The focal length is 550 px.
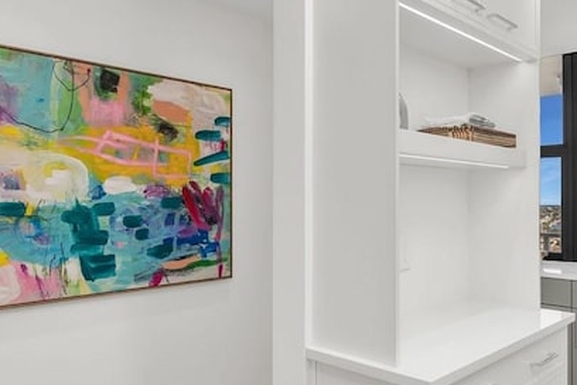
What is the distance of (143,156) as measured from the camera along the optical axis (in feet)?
8.28

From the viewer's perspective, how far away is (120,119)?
2458 millimetres

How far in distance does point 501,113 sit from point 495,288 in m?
0.70

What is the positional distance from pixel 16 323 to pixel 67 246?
1.09ft

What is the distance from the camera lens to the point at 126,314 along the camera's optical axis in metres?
2.48

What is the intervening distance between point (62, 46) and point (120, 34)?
0.26m

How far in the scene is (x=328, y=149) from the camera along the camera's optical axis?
160 cm

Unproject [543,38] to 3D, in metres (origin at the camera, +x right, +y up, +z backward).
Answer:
(1.54, 0.93, -3.22)

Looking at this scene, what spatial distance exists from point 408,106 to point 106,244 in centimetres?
138

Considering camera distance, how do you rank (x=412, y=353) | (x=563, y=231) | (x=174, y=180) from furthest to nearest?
(x=563, y=231) > (x=174, y=180) > (x=412, y=353)

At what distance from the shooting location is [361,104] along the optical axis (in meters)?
1.51

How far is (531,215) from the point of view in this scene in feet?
6.78

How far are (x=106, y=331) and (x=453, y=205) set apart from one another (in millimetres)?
1549

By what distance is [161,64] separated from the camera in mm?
2621

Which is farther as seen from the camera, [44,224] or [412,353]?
[44,224]

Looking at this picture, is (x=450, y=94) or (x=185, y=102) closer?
(x=450, y=94)

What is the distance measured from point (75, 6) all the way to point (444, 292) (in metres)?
1.88

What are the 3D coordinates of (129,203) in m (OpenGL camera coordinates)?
(-0.68, -0.05, -2.47)

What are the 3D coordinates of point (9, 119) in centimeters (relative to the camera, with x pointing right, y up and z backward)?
(-102, 27, -215)

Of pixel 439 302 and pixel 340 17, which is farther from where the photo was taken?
pixel 439 302

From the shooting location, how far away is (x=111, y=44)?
8.07ft

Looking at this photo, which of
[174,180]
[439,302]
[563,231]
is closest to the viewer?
[439,302]

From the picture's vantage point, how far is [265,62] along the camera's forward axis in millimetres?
3030
